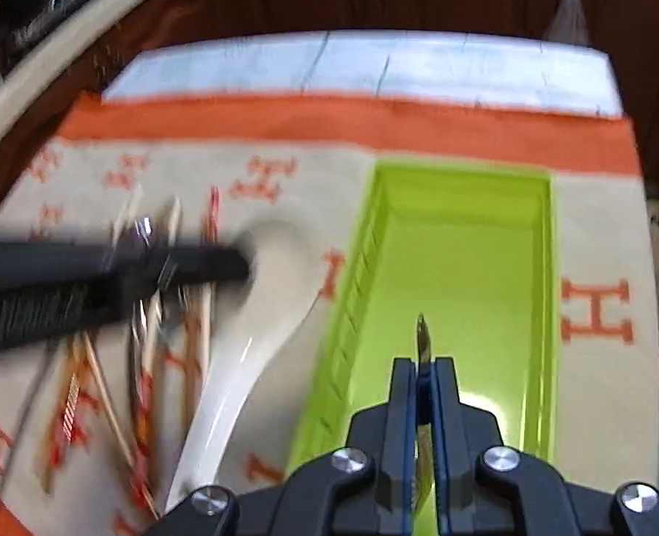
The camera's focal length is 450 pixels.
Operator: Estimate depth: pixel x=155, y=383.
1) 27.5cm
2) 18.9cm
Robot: 1
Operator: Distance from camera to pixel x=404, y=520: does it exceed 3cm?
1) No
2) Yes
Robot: 2
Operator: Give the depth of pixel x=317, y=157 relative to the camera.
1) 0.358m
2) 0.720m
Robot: 1
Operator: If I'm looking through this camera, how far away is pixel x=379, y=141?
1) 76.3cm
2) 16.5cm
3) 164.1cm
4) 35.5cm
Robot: 4
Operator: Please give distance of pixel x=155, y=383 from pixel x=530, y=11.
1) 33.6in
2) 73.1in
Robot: 1
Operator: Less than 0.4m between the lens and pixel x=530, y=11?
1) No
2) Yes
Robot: 1
